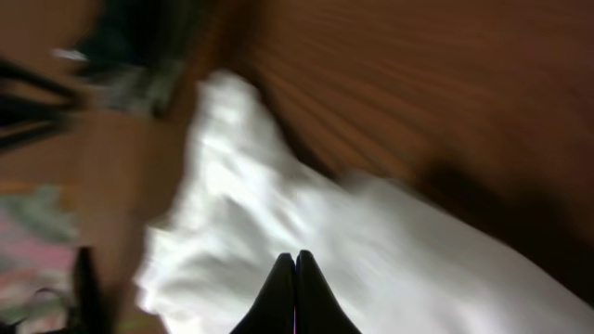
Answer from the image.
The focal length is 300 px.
what's the gap in depth from pixel column 491, row 92 to pixel column 271, row 114
Roughly is fine. -> roughly 5 inches
What's the camera's distance to pixel column 158, row 103? Roughly is fine. -> roughly 17 inches
how far away is pixel column 306, row 210 from the camera in this shot
Roughly is fine. -> roughly 7 inches
Give me the range from the camera to pixel column 200, row 319. Roughly is fine. -> roughly 8 inches
Pixel column 246, row 162 — depth? Roughly is fine. -> roughly 9 inches
What distance is pixel column 249, row 165 from the camera at? Roughly is fine. -> roughly 9 inches
